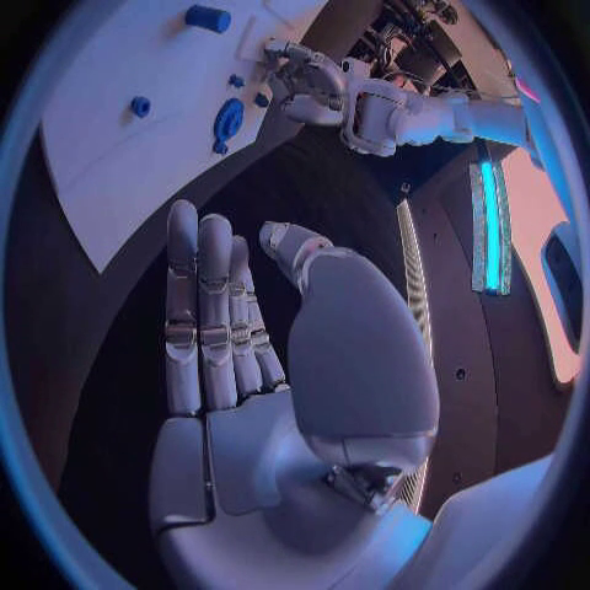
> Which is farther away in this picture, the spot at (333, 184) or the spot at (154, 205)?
spot at (333, 184)
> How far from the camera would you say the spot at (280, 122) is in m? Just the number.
0.40
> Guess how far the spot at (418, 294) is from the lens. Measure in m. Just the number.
1.33
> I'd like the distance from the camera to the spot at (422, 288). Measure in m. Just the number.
1.32
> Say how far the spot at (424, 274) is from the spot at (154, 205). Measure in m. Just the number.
1.95
